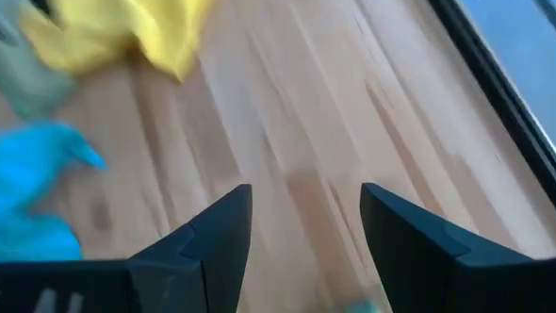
The left/right displacement of the blue towel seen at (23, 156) relative to the tool tip is two hundred sixty-eight millimetres left.
To line the gripper up with the yellow cloth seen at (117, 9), it should move one hundred ninety-eight millimetres left and seventy-eight millimetres up.
